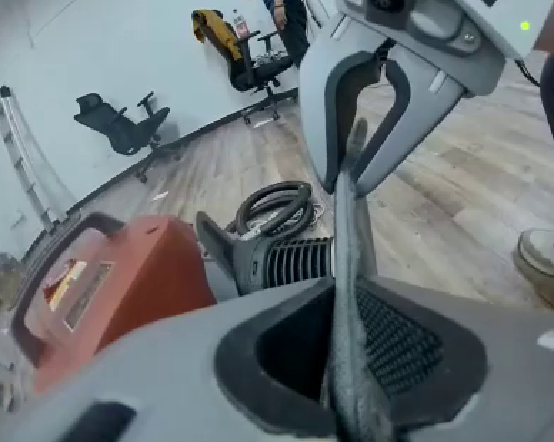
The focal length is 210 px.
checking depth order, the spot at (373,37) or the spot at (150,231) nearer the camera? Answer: The spot at (373,37) is closest.
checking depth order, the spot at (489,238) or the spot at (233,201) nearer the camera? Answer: The spot at (489,238) is closest.
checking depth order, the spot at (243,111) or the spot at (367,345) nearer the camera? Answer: The spot at (367,345) is closest.
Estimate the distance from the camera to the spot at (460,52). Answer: Roughly 6.0 cm from the viewpoint.
